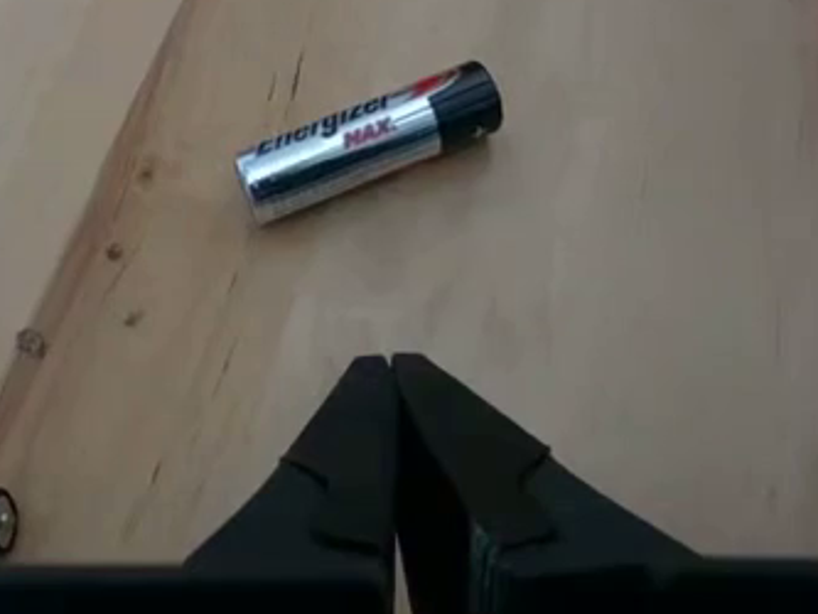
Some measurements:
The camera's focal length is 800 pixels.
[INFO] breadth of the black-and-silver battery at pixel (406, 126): 1.4 centimeters
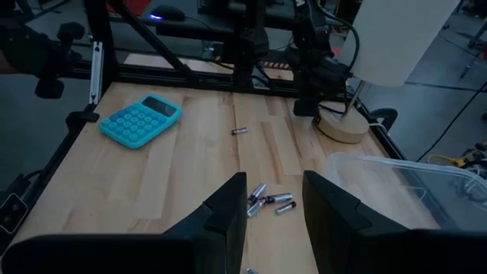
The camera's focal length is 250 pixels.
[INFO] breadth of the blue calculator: 16.1 centimeters
